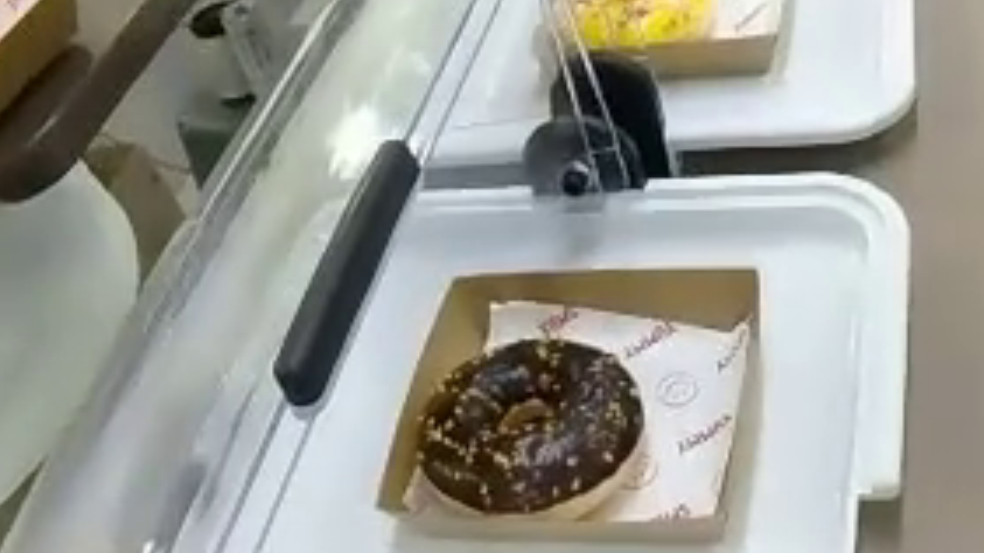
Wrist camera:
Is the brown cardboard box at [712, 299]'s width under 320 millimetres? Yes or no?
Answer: yes
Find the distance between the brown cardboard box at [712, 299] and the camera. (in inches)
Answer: 21.8 inches
